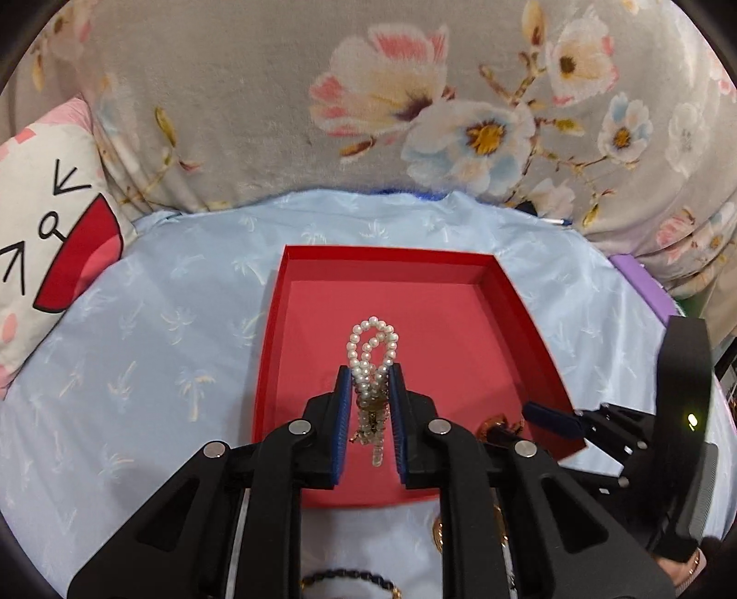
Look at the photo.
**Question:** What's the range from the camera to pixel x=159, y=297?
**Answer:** 26.1 centimeters.

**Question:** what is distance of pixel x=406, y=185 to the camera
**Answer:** 43.8 centimeters.

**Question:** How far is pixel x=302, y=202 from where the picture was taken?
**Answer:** 40.9 centimeters.

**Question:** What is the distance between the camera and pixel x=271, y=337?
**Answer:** 21.7 centimeters.

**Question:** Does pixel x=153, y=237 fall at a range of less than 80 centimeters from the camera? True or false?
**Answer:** True.

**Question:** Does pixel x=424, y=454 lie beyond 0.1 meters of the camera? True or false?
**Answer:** False.

